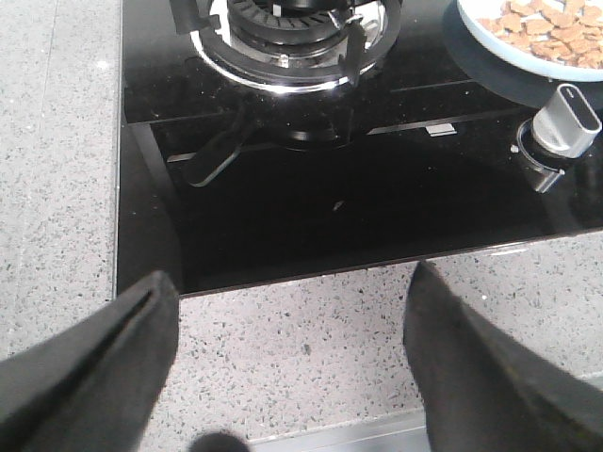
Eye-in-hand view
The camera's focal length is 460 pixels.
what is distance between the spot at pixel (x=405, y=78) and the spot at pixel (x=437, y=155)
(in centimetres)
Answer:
8.1
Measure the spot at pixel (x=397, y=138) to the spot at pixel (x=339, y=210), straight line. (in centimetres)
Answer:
7.8
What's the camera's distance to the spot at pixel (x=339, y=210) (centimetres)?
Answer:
31.3
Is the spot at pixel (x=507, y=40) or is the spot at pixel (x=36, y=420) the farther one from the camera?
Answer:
spot at pixel (x=507, y=40)
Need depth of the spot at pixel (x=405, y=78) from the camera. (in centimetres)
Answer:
38.0
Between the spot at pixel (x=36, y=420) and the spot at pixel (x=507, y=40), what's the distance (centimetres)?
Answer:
42.4
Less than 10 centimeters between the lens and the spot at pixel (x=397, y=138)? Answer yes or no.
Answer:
no
